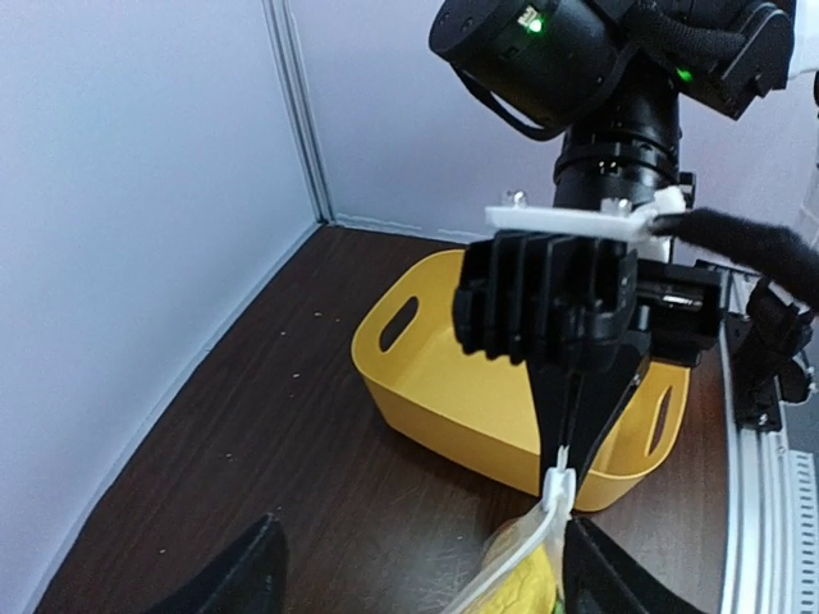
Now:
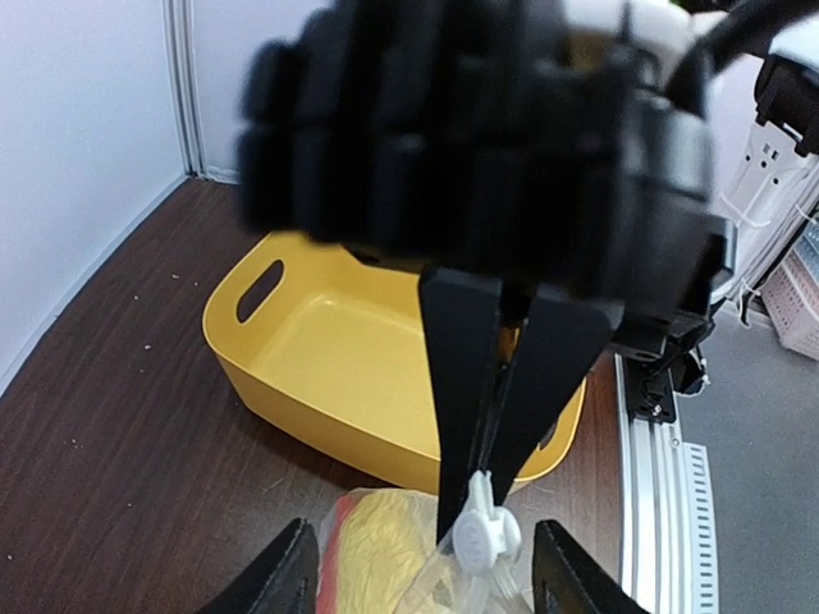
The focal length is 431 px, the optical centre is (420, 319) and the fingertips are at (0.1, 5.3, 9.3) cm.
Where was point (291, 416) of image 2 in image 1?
[428, 430]
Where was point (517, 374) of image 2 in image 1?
[586, 381]
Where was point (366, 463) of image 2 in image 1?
[494, 469]
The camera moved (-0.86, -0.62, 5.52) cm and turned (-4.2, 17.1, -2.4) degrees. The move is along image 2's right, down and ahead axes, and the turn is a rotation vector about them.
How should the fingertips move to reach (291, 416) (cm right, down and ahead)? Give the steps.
Same point in image 1: (428, 430)
Lens distortion: too large to triangulate
Depth: about 32.9 cm
Right of the camera: about -10.4 cm
Down from the camera: about 7.7 cm
Offset = (right, down, depth) - fingertips = (-10.4, 7.7, 32.9) - (0.1, 5.3, 9.3) = (-10.5, 2.4, 23.6) cm
If I closed now, would that point be between the fingertips? no
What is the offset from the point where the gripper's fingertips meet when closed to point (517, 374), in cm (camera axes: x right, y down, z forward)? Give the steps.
Same point in image 1: (586, 381)
Lens distortion: too large to triangulate
Depth: about 9.3 cm
Right of the camera = (x - centre x) * depth / focal length = (517 - 420) * 9.3 / 431 = 2.1 cm
Down from the camera = (y - centre y) * depth / focal length = (374 - 319) * 9.3 / 431 = 1.2 cm
Offset = (right, down, depth) - fingertips = (2.1, 1.2, 9.3) - (0.1, 5.3, 9.3) = (2.0, -4.1, 0.0) cm
If I closed now, would that point be between the fingertips? no
